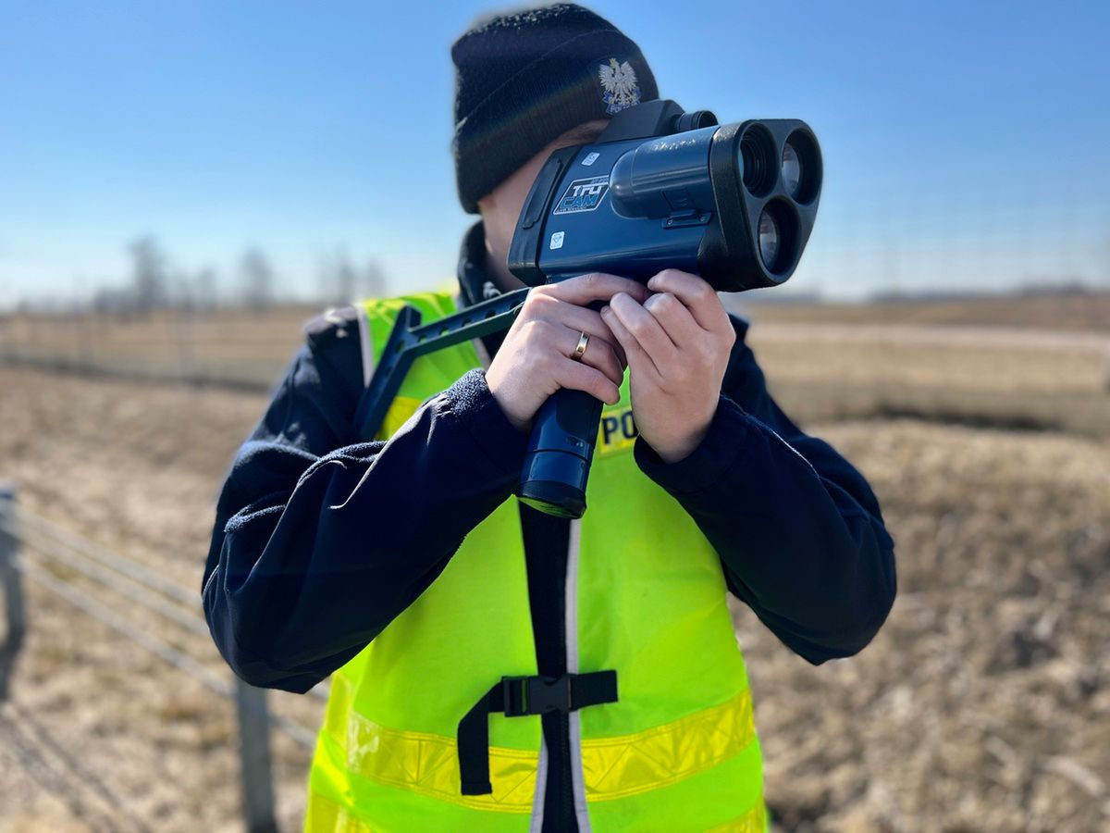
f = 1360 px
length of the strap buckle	5 centimetres
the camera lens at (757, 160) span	5 centimetres
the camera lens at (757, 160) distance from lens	94 centimetres
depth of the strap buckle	108 centimetres
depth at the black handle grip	95 centimetres
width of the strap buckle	3 centimetres
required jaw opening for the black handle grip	4 centimetres
